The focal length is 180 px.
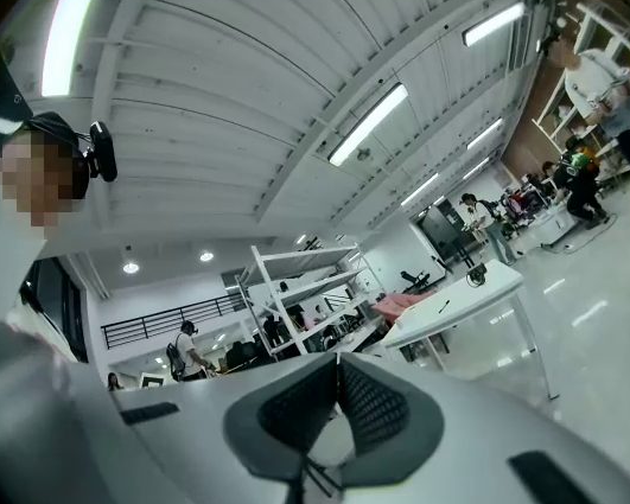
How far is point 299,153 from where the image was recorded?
1.96 m

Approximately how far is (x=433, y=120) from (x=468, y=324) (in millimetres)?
3406

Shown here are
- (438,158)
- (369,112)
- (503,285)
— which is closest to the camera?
(503,285)

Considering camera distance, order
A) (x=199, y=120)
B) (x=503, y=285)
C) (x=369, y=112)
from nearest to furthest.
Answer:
1. (x=503, y=285)
2. (x=199, y=120)
3. (x=369, y=112)

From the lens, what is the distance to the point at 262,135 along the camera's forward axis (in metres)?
1.69

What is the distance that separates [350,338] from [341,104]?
2.51 m

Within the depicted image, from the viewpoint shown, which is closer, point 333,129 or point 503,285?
point 503,285

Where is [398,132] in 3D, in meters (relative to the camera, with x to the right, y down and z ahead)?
(1.289, -1.984, 2.428)

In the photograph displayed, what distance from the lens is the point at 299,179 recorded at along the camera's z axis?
8.299 feet

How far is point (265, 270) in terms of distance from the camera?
1656 millimetres

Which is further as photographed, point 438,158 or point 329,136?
point 438,158

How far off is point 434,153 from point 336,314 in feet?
14.00

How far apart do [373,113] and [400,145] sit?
1600 mm

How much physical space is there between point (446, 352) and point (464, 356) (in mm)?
280

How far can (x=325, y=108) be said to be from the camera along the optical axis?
168.0 cm

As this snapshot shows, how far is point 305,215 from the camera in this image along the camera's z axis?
134.16 inches

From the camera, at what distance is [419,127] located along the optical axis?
2.46m

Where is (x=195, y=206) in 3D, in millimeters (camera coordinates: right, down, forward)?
(-1446, -550, 1963)

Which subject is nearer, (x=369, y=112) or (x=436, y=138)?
(x=369, y=112)

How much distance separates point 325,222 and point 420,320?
3319 millimetres

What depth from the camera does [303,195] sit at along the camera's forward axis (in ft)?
9.37

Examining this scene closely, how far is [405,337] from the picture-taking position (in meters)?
0.80

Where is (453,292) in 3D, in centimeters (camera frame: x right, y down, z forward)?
(85.1, 24.2, 88.7)
